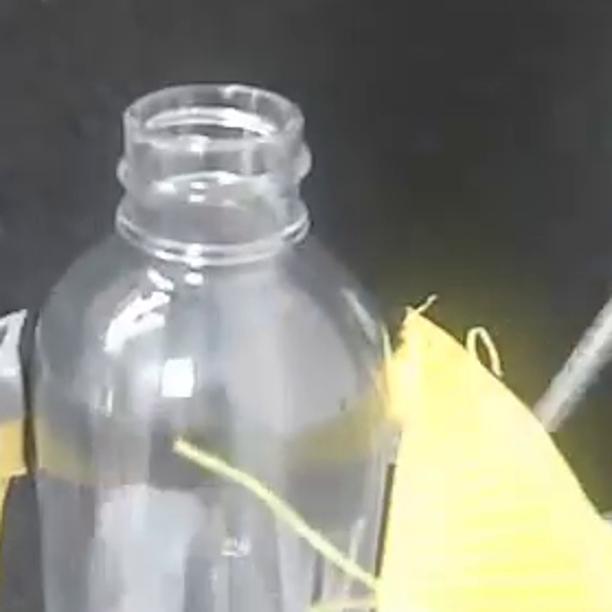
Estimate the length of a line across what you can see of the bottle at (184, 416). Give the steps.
Physical span: about 4.2 cm
Edges: (31, 416), (384, 416)
Span in the image = 384 - 31 = 353 px
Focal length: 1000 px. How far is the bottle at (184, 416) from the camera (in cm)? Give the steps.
Distance from the camera = focal length * physical span / span in the image = 1000 * 4.2 / 353 = 11.9 cm
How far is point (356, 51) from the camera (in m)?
0.176
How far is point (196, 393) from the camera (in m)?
0.109
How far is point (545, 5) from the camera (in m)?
0.176
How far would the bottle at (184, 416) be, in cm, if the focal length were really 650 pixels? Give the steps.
Distance from the camera = focal length * physical span / span in the image = 650 * 4.2 / 353 = 7.7 cm
